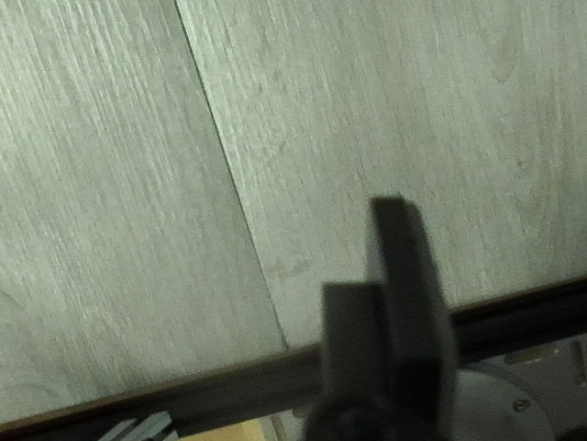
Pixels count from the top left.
How much is the distance from the point at [524, 149] to the point at [393, 325] in cm? Answer: That's roughly 37.7 cm.
What's the distance to the point at [365, 77] from the camera position in cm? Answer: Estimated at 45.9 cm.
Need depth of the point at [393, 325] from the camera. [cm] Answer: It's 12.0 cm away.
how far is it the point at [113, 133] to the point at [444, 277]
[cm] Answer: Best guess: 18.2 cm.
how far between the point at [281, 222] and the point at [365, 77]
[cm] Answer: Somewhere around 8.4 cm.
